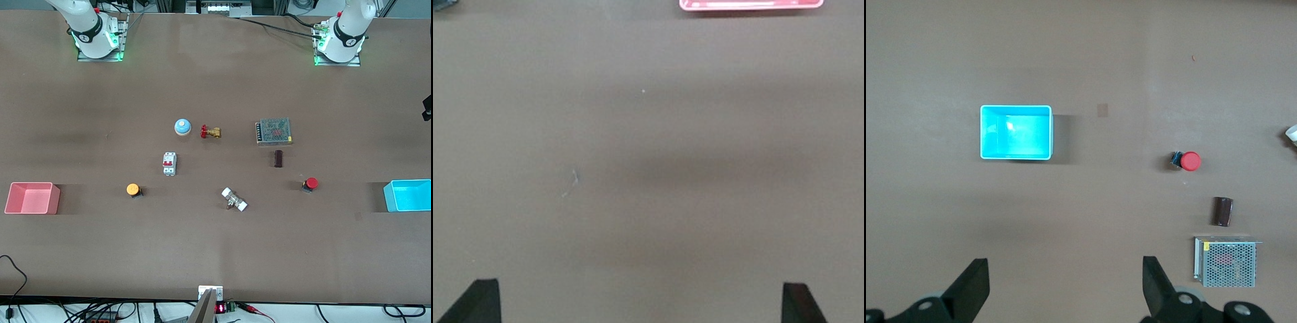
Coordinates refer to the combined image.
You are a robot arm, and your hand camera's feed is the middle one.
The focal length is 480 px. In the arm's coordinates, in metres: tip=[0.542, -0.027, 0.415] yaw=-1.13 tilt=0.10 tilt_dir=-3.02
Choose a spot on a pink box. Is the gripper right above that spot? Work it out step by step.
Pink box: pixel (751, 6)
Where the gripper would land: (676, 96)
Gap right in the picture ≈ 0.081 m
Gap up in the picture ≈ 0.103 m
Picture right, in the arm's axes = (cos(yaw), sin(yaw)) = (cos(-1.13), sin(-1.13)) = (0.427, -0.904)
Picture up, in the arm's axes = (-sin(yaw), cos(yaw)) = (0.904, 0.427)
Move = gap right · picture right + gap up · picture up = 0.081 · (0.427, -0.904) + 0.103 · (0.904, 0.427) = (0.128, -0.029) m
New position = tip + move = (0.542, -0.027) + (0.128, -0.029) = (0.670, -0.056) m
Distance to move = √(0.128² + (-0.029)²) = 0.131 m
Lined up (within 0.02 m)? 0.131 ≥ 0.02, so no
